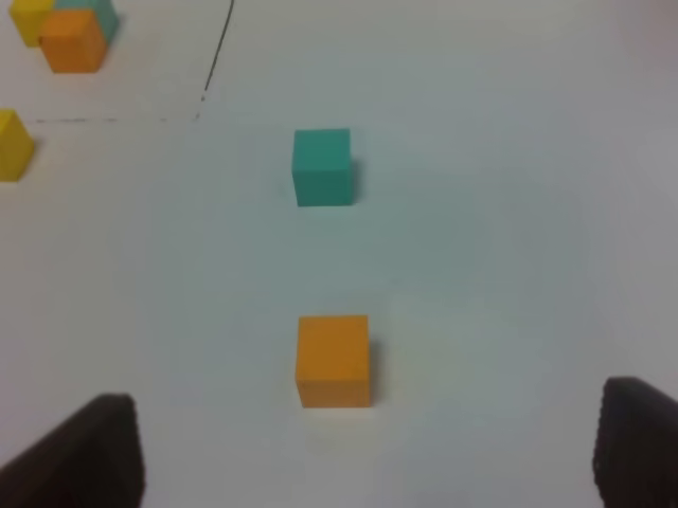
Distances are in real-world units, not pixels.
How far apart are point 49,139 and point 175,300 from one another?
214 millimetres

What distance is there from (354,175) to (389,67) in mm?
140

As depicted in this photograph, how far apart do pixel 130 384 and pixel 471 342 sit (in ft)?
0.687

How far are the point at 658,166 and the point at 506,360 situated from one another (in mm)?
210

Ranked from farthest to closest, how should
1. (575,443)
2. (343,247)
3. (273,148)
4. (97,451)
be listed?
(273,148)
(343,247)
(575,443)
(97,451)

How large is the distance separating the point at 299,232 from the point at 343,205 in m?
0.040

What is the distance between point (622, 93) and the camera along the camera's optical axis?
53.4 cm

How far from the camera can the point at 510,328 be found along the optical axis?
398 millimetres

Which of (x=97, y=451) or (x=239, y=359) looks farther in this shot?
(x=239, y=359)

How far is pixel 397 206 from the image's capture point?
18.43 inches

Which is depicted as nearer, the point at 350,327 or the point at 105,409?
the point at 105,409

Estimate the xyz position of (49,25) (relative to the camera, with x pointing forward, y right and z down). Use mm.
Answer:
(572, -255, -206)

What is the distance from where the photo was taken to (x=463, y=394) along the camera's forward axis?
14.68 inches

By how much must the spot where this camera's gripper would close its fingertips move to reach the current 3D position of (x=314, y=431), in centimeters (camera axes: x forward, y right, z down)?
(24.4, -1.8, 6.8)

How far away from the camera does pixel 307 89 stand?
0.561 metres

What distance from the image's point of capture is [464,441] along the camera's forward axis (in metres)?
0.355

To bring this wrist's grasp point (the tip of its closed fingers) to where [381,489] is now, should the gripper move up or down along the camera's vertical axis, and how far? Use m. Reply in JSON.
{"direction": "down", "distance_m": 0.092}

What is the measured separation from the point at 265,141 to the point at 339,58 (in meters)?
0.125

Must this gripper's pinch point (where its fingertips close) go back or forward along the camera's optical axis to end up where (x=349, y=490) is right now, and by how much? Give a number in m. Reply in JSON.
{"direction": "forward", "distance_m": 0.222}

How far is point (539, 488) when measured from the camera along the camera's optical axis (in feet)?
1.107

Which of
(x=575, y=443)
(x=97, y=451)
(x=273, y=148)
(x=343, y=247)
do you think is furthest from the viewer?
(x=273, y=148)

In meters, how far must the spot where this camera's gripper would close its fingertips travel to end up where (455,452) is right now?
0.251

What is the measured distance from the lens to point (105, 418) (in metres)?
0.104

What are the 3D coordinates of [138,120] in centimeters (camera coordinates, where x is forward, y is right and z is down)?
(54.7, -16.9, -11.8)

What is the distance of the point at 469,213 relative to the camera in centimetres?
46.1

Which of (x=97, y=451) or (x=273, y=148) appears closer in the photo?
(x=97, y=451)

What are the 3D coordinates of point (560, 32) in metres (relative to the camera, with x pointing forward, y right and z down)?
(0.593, 0.206, -0.208)
